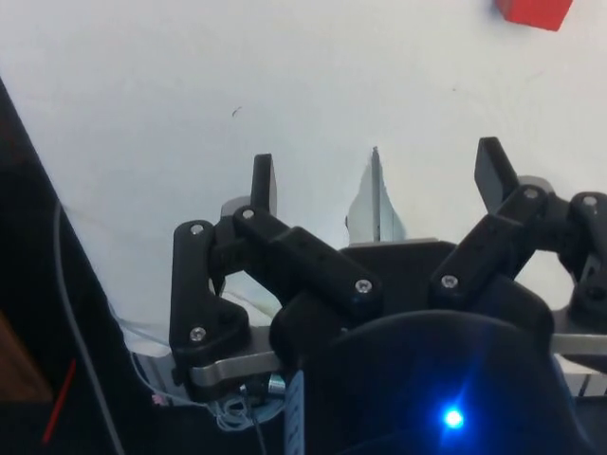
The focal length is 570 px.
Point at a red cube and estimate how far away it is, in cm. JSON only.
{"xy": [546, 16], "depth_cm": 48.5}
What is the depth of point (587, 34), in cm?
54.5
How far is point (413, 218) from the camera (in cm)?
70.1
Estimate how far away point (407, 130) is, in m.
0.620
